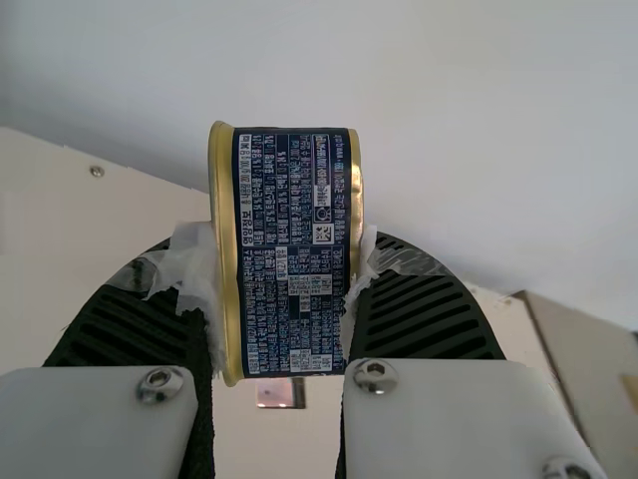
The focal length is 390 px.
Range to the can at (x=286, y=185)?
114 mm
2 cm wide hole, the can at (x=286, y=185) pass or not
no
